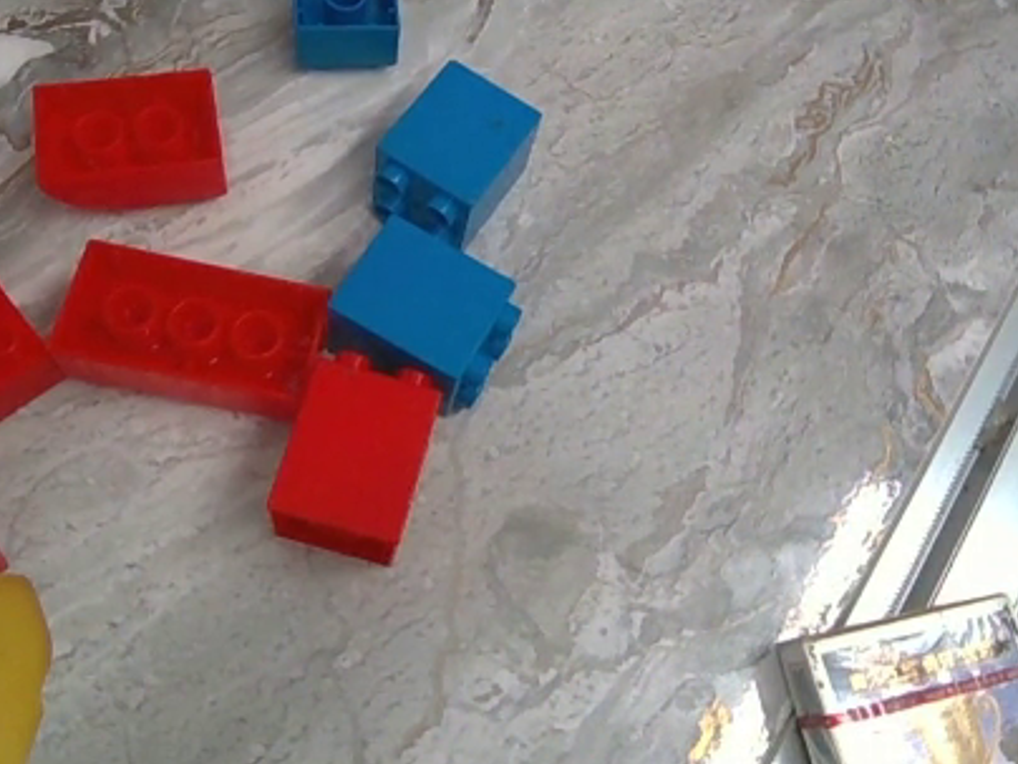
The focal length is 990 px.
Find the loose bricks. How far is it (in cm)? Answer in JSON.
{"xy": [187, 326], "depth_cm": 25.1}
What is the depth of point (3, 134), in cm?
28.7
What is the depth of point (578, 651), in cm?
25.1
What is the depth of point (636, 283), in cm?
30.1
